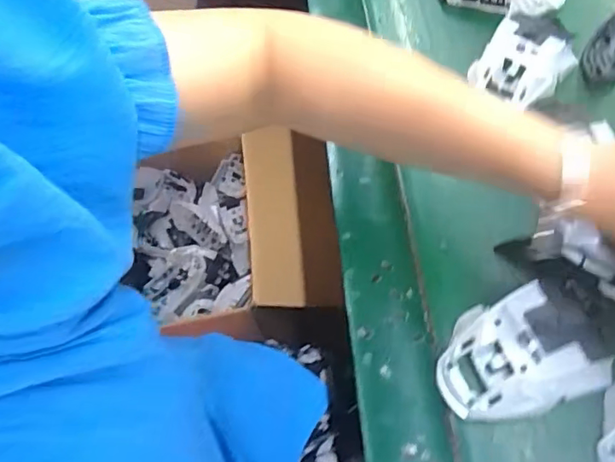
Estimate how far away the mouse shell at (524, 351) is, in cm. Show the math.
Opposite edges: (442, 400), (595, 327)
True size ≈ 10.1 cm
Size in the image = √((595 - 442)² + (400 - 327)²) = 170 px
Focal length ≈ 530 px
Depth = focal length × true size / size in the image = 530 × 10.1 / 170 = 31.5 cm
